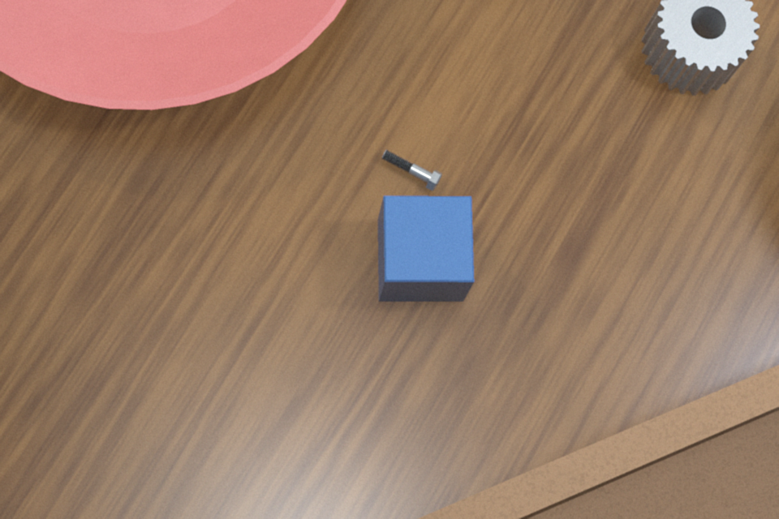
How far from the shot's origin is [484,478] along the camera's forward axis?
1.567 feet

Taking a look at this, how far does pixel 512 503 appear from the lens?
15.80 inches

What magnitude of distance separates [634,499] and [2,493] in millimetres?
201

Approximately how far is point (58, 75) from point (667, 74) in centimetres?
20.6

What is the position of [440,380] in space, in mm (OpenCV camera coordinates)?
(17, 40, 485)

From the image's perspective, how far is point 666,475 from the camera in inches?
18.88

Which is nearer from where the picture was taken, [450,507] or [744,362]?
[450,507]

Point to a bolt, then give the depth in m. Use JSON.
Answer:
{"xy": [414, 169], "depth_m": 0.498}

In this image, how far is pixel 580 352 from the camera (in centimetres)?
49.1

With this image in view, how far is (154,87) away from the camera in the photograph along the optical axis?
48.3 centimetres

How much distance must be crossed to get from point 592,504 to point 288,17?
0.622 ft

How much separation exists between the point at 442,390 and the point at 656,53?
13.9cm

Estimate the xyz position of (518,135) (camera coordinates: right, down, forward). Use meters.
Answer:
(0.045, -0.043, 0.509)

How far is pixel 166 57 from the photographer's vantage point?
0.496 m

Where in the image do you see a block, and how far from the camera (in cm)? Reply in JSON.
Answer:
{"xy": [425, 248], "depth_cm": 46.7}

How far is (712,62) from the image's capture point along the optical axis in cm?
49.7

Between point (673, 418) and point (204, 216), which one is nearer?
point (673, 418)

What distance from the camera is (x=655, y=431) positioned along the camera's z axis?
40.9 cm
